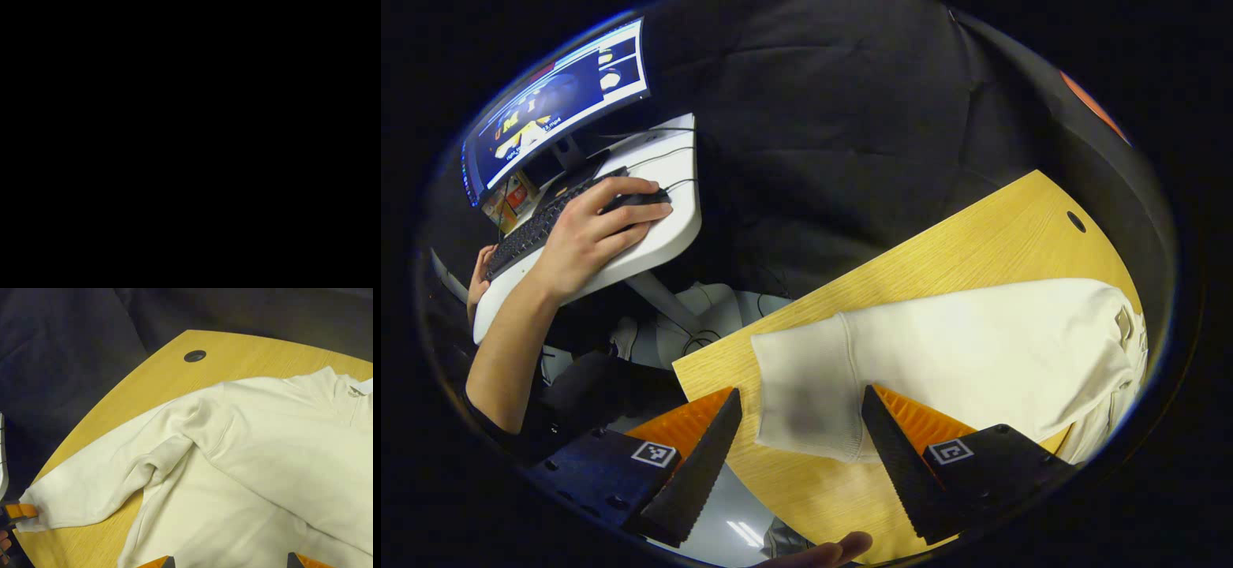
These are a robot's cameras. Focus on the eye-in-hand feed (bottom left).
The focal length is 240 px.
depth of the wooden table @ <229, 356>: 0.54m.
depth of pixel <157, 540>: 0.27m.
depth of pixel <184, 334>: 0.72m.
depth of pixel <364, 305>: 0.31m.
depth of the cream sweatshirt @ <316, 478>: 0.25m.
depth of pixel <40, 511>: 0.37m.
